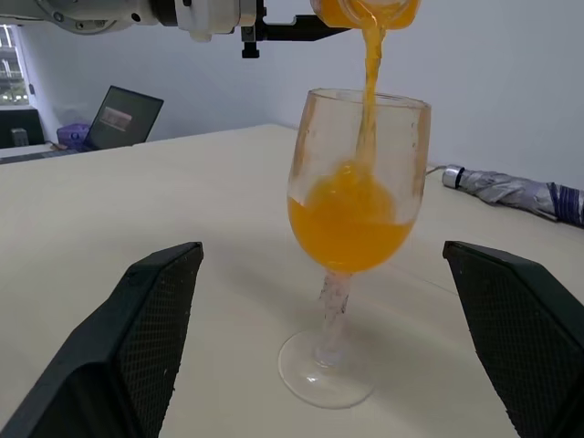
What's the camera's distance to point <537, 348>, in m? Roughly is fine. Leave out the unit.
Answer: 0.07
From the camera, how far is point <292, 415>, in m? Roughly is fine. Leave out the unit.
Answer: 0.21
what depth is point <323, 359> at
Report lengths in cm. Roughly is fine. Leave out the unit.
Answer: 24
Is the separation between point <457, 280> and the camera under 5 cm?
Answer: Nope
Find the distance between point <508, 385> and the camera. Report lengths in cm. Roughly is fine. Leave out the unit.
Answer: 7
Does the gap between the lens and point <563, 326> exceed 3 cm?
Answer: Yep
